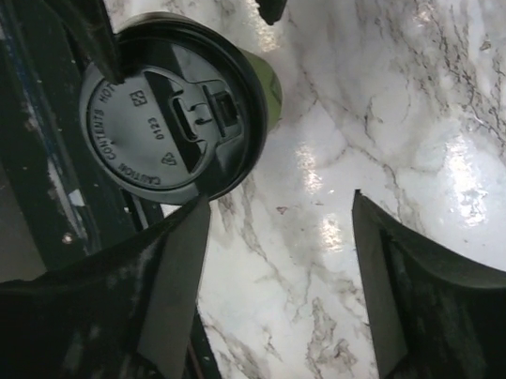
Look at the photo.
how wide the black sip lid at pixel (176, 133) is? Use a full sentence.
To fit around the black sip lid at pixel (176, 133), the fingers should spread 6.9 centimeters.
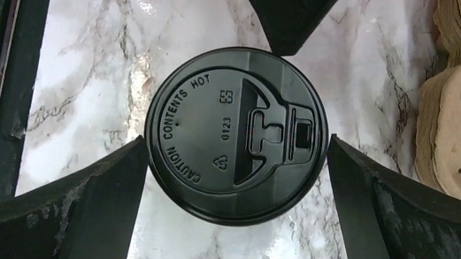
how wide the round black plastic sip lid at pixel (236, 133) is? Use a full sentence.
To fit around the round black plastic sip lid at pixel (236, 133), the fingers should spread 8.2 centimeters.
